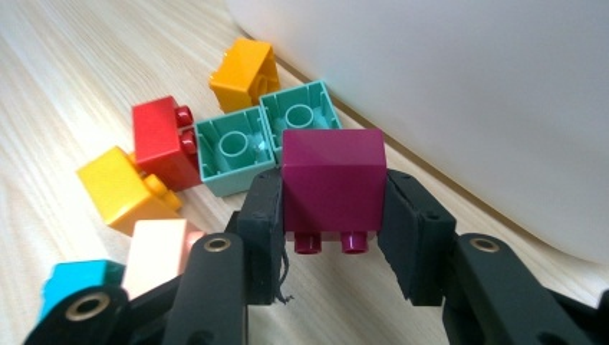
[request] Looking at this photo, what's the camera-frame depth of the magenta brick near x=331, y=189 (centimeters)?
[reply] ~8.2 centimeters
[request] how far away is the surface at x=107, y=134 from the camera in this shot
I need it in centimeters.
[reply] ~17.3 centimeters
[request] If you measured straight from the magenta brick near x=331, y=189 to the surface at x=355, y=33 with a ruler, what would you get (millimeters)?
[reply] ~65 millimeters
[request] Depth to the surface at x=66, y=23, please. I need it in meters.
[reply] ~0.222 meters
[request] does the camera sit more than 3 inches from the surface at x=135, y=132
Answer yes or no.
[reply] Yes
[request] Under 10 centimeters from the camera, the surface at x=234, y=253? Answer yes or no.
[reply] Yes
